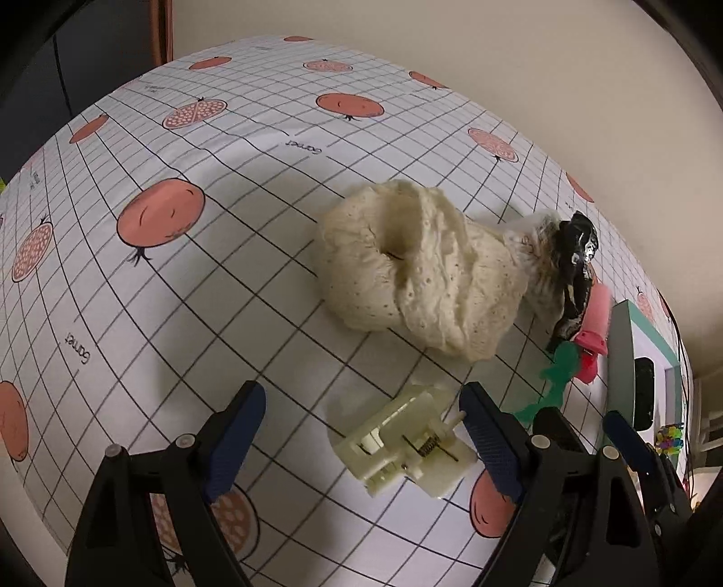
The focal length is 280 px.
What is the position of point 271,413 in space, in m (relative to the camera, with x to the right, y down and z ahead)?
(-0.041, 0.047, 0.117)

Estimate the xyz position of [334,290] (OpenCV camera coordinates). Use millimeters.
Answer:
(-12, -10, 132)

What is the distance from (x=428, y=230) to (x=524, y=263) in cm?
9.4

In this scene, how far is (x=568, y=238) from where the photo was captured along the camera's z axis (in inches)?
5.81

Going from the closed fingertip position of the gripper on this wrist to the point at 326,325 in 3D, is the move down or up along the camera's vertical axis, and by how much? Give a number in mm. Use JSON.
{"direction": "up", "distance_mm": 27}

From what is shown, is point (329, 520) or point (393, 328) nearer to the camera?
point (329, 520)

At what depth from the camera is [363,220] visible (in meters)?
0.138

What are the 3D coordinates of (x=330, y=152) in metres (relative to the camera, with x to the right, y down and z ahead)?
(-0.023, -0.124, 0.192)

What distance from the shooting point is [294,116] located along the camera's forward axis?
20.7 centimetres

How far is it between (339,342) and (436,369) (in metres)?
0.053

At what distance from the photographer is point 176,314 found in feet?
0.402

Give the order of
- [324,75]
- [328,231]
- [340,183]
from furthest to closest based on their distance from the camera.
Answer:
[324,75] → [340,183] → [328,231]

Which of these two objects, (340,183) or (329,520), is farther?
(340,183)

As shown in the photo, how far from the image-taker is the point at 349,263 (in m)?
0.128

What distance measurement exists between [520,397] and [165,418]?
19.8cm

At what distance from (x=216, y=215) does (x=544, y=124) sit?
1.553 feet

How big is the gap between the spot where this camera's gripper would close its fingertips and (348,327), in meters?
0.029

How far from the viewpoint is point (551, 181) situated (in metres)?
0.272

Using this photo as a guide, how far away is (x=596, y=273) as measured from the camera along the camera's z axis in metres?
0.222

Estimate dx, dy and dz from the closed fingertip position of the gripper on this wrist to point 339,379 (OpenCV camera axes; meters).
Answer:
(-0.010, -0.002, -0.001)

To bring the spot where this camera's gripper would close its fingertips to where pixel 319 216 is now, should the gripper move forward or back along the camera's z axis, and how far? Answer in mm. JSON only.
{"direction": "forward", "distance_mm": 34}

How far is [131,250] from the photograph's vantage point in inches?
5.06

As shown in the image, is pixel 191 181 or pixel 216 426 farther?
pixel 191 181

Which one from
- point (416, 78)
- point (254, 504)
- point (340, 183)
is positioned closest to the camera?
point (254, 504)

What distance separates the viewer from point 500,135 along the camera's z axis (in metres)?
0.287

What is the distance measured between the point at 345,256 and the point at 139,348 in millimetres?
119

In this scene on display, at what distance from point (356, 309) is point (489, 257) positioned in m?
0.078
